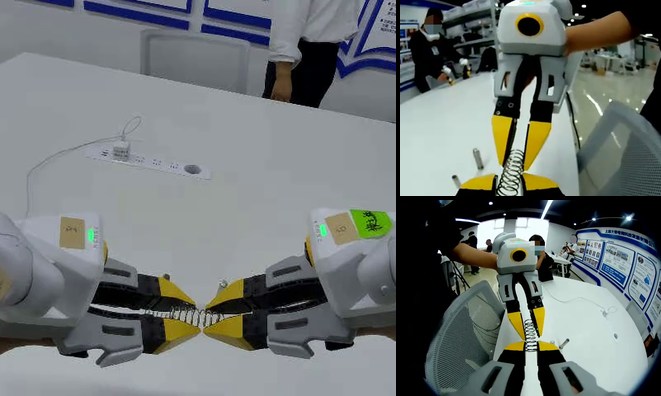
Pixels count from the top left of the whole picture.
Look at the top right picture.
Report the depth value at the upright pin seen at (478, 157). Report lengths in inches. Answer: 11 in.
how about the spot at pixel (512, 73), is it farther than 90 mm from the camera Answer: Yes.
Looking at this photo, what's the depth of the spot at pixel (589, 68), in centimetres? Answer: 486 cm.
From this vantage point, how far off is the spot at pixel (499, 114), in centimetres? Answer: 14 cm.
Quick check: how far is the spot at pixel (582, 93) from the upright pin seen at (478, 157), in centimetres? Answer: 297 cm.
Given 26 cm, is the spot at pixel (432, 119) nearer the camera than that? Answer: No.
